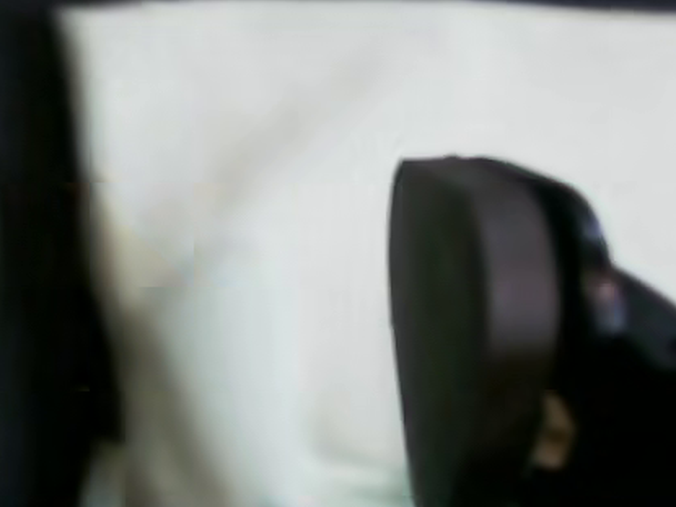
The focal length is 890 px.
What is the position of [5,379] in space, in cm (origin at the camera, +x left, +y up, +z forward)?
(6.8, -2.6, 17.2)

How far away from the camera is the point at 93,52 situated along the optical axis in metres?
0.17

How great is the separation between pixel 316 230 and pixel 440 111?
0.04 metres

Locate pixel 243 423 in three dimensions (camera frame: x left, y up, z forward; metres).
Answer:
(0.020, -0.034, 0.179)

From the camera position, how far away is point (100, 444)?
0.17 m

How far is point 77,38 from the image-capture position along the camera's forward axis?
0.17 metres

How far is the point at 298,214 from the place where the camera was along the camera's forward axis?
0.597 feet

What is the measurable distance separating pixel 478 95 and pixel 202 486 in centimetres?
9.8

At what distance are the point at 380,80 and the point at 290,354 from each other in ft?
0.19

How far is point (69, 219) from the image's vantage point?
0.17 metres

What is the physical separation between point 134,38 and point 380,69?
0.166ft

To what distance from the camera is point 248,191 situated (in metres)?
0.18

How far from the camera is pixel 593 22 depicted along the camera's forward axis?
0.19 metres

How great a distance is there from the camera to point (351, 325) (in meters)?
0.18

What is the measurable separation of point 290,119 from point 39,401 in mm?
77

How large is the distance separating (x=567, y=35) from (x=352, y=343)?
78 millimetres

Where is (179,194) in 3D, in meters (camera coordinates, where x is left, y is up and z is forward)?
(0.033, 0.012, 0.177)

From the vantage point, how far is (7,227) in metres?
0.17
